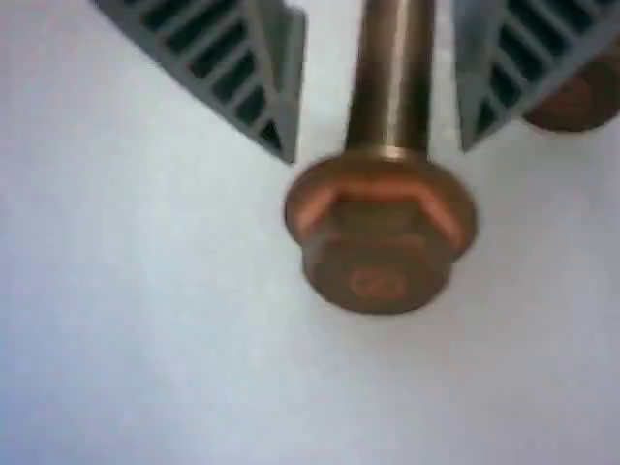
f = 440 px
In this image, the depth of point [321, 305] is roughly 0.164 metres.
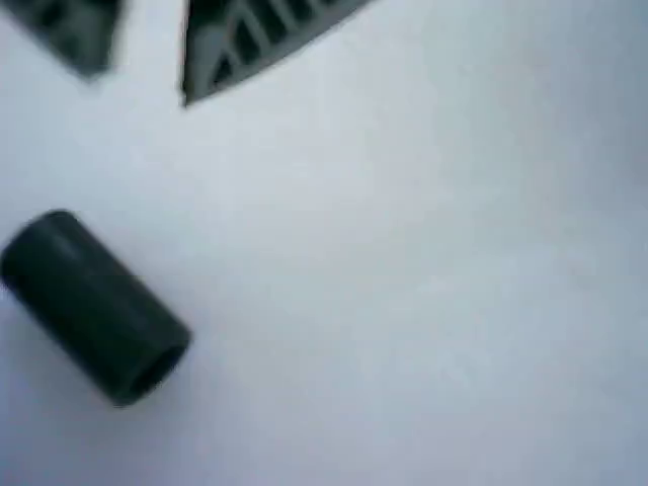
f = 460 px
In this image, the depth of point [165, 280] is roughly 0.207 metres.
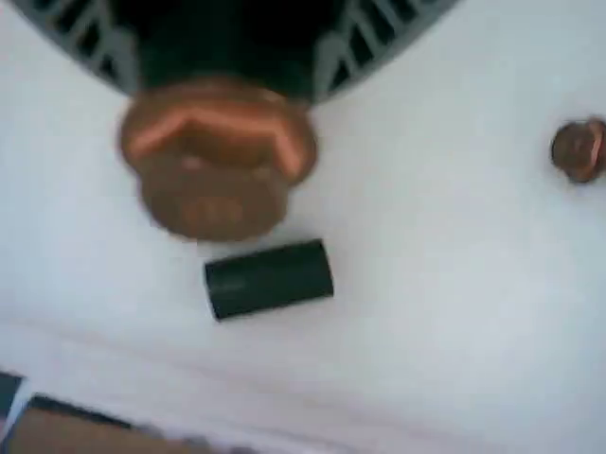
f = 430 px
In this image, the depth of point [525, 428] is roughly 0.223 metres.
